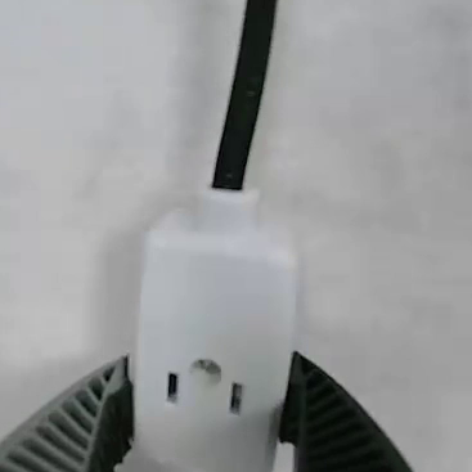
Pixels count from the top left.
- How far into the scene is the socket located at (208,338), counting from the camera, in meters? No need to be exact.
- It's roughly 0.11 meters from the lens.
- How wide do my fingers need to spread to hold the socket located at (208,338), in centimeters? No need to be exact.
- Best guess: 3 centimeters.
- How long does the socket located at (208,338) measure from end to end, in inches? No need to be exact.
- Around 2 inches long.
